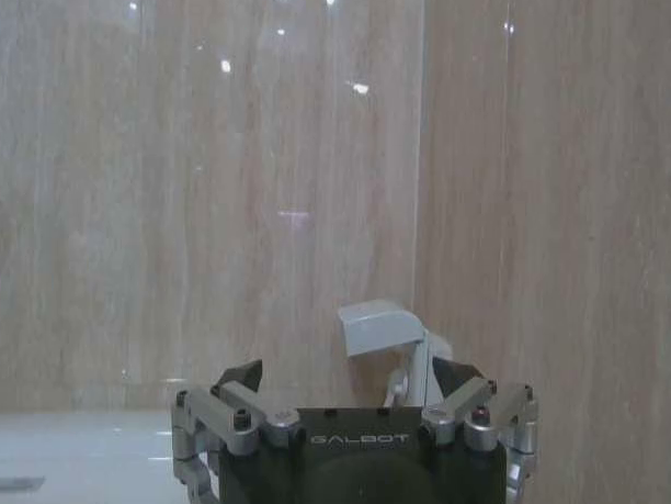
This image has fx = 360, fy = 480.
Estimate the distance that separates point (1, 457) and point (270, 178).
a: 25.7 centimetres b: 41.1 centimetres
b
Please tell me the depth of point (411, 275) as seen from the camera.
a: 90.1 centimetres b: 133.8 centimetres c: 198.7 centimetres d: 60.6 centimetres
d
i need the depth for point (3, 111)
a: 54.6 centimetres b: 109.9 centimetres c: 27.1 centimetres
a
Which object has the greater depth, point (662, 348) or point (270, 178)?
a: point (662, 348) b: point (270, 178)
b
